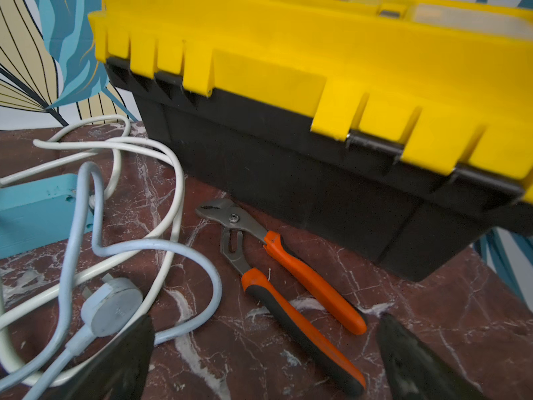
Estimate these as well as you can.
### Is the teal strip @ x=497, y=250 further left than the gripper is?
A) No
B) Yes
A

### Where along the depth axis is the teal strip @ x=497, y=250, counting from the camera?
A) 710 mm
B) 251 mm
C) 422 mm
B

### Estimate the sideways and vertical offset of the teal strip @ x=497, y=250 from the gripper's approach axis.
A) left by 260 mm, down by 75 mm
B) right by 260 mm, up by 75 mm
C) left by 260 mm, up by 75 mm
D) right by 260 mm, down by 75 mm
D

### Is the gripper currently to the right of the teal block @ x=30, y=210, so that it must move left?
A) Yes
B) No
A

